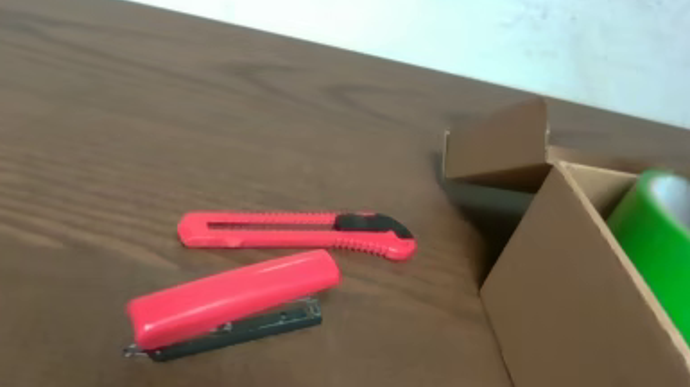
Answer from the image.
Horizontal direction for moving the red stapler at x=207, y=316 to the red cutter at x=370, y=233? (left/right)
Right.
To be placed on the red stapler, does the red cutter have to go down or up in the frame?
Down.
